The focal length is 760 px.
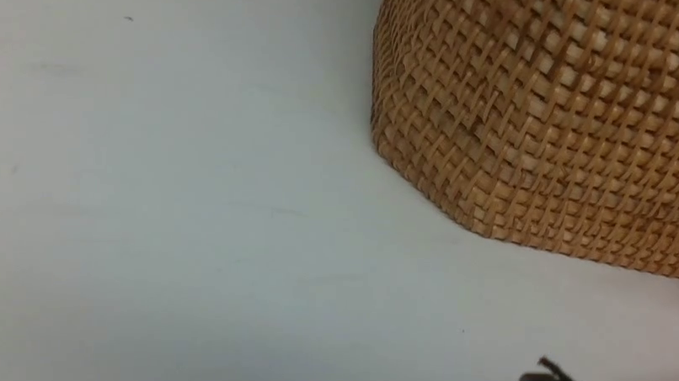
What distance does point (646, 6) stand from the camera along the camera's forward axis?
24.3cm

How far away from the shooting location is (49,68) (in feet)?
1.014

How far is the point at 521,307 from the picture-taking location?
0.289 meters

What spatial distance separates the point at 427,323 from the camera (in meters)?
0.269

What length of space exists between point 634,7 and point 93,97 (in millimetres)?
200

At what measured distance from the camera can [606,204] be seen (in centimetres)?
29.8

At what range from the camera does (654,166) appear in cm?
28.4

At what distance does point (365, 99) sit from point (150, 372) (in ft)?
0.593

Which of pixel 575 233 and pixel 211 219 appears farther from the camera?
pixel 575 233

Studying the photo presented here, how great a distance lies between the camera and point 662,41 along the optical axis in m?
0.250

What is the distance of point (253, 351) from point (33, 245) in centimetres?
7.8

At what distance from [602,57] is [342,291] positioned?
11.8cm

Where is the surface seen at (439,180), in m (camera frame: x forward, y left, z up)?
(0.308, -0.040, 0.004)

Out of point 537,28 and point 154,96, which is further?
point 154,96

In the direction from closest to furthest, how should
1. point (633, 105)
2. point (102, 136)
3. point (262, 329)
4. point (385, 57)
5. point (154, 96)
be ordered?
point (262, 329) → point (633, 105) → point (102, 136) → point (154, 96) → point (385, 57)

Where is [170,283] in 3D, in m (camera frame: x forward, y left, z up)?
(0.248, 0.055, -0.030)

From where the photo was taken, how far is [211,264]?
25.9 centimetres

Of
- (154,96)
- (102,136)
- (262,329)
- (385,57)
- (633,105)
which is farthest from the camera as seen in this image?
(385,57)

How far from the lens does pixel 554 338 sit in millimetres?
282

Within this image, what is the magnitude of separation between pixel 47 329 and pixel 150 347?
30mm

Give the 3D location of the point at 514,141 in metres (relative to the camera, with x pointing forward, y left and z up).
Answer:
(0.279, -0.064, 0.018)

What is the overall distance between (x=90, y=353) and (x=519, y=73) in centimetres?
16.8
